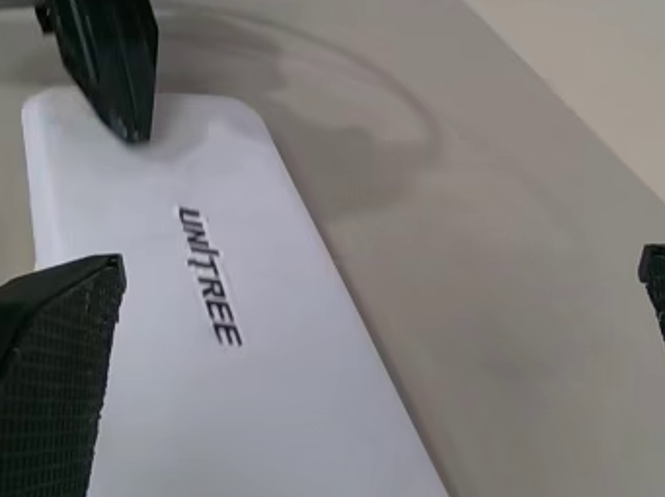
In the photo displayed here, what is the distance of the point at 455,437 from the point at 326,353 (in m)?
0.04

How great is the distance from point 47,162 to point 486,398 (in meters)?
0.17

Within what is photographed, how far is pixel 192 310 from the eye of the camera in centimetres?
22.7

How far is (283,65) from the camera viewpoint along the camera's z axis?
380 mm

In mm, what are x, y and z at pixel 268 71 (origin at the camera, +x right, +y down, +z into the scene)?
(-31, -87, 374)

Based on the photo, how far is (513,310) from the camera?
0.27 meters

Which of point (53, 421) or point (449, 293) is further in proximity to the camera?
point (449, 293)

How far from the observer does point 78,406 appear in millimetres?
86

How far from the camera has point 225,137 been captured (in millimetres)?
294

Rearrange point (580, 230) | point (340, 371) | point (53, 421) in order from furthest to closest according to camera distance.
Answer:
point (580, 230)
point (340, 371)
point (53, 421)

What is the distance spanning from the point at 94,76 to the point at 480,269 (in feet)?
0.50

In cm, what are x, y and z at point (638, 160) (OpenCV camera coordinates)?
(14.2, -4.1, 35.6)

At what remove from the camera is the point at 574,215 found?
318 mm

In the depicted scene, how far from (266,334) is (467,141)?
167 mm

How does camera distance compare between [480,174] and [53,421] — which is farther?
[480,174]

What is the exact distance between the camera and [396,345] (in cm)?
25.0

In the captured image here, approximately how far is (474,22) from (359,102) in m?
0.12

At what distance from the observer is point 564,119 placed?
1.234 ft

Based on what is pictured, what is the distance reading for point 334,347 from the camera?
0.23 meters

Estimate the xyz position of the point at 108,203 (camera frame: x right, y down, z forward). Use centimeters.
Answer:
(-7.4, -1.5, 25.2)

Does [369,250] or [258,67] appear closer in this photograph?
[369,250]

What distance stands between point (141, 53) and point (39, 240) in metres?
0.08

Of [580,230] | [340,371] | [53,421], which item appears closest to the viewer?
[53,421]
